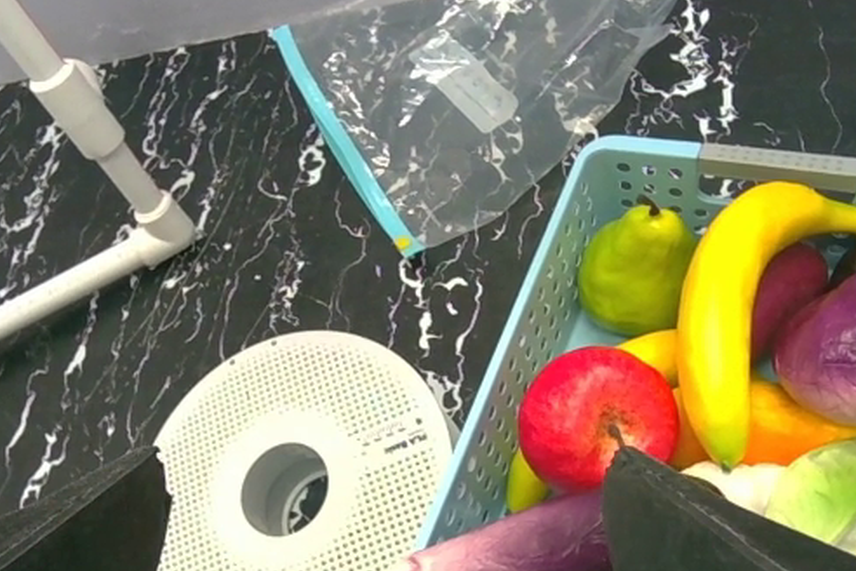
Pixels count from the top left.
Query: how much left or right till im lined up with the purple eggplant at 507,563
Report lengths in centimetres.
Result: 5.1 to the right
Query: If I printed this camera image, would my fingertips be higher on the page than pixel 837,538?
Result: yes
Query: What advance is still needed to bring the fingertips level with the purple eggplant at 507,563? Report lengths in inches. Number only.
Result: 2.3
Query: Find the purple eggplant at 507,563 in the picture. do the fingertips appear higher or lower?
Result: higher
